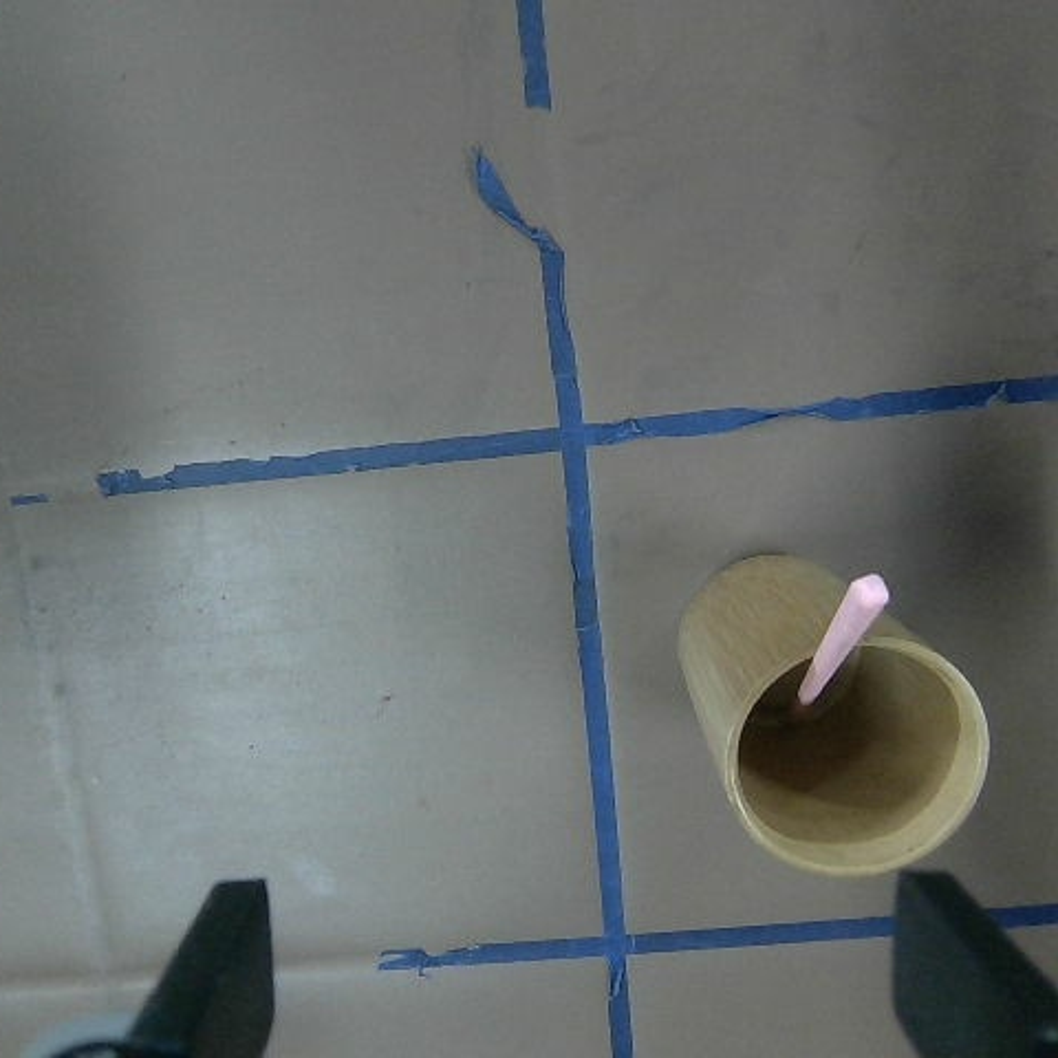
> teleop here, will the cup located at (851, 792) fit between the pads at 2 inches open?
no
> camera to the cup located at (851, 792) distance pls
37.2 centimeters, roughly.
